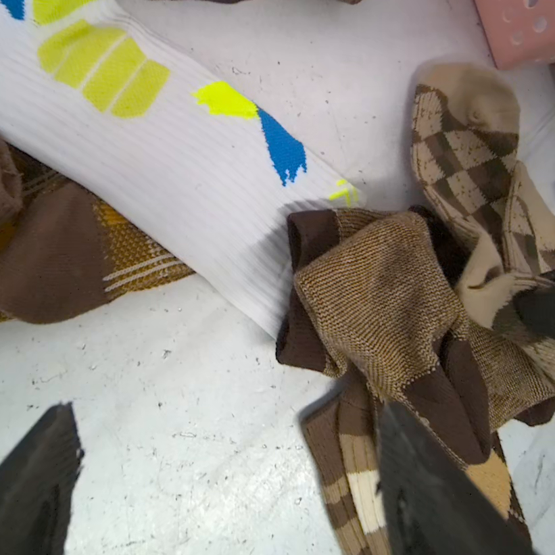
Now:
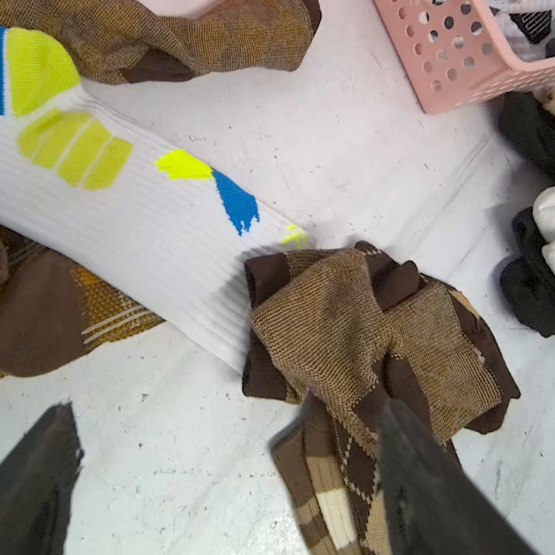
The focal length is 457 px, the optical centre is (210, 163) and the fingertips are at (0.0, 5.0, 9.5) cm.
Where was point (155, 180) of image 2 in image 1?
[194, 114]
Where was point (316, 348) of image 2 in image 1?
[368, 319]
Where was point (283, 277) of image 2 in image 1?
[332, 237]
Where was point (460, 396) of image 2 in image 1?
[513, 384]
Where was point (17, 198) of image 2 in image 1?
[35, 118]
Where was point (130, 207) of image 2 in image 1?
[164, 142]
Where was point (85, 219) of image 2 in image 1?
[112, 150]
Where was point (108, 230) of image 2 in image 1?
[138, 165]
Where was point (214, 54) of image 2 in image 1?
out of view
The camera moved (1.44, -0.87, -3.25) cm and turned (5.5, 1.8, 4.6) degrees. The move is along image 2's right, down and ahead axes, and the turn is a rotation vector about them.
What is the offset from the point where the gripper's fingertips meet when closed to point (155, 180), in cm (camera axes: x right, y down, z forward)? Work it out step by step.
Same point in image 1: (194, 114)
Lens distortion: small
Corrected for the turn = (194, 114) rotated by (-5.5, -1.8, -4.6) degrees = (178, 160)
Parallax in x = 178 − 155 = 23 px
Pixels from centre = 178 − 210 = -32 px
Depth = (focal length × move right − pixels from centre × move ahead) ÷ parallax = (457 × 1.44 − (-32) × (-3.25)) ÷ 23 = (658.08 − 104) ÷ 23 = 554.08 ÷ 23 = 24.1 cm
Right of the camera = (x − centre x) × depth ÷ focal length = (155 − 210) × 24.1 ÷ 457 = -2.9 cm
Down from the camera = (y − centre y) × depth ÷ focal length = (180 − 163) × 24.1 ÷ 457 = 0.9 cm
From the fingertips = (right, down, depth) − fingertips = (-2.9, 0.9, 24.1) − (0.0, 5.0, 9.5) = (-2.9, -4.1, 14.6) cm
Between the fingers? no
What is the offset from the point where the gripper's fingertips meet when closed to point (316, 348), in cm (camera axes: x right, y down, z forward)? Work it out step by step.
Same point in image 1: (368, 319)
Lens distortion: small
Corrected for the turn = (368, 319) rotated by (-5.5, -1.8, -4.6) degrees = (372, 355)
Parallax in x = 372 − 316 = 56 px
Pixels from centre = 372 − 210 = 162 px
Depth = (focal length × move right − pixels from centre × move ahead) ÷ parallax = (457 × 1.44 − 162 × (-3.25)) ÷ 56 = (658.08 − (-526.5)) ÷ 56 = 1184.58 ÷ 56 = 21.2 cm
Right of the camera ≈ 4.9 cm
Down from the camera ≈ 8.0 cm
From the fingertips = (right, down, depth) − fingertips = (4.9, 8.0, 21.2) − (0.0, 5.0, 9.5) = (4.9, 3.0, 11.7) cm
Between the fingers? no
